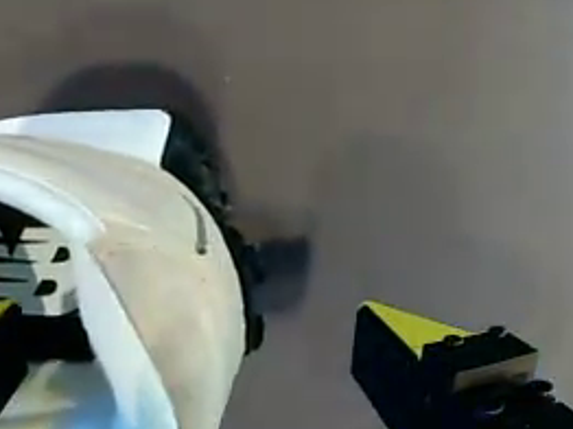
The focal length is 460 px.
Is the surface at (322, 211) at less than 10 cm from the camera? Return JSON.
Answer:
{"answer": false}
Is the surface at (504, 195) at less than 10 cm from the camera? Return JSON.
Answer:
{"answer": false}
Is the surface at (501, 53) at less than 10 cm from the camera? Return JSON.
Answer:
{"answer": false}
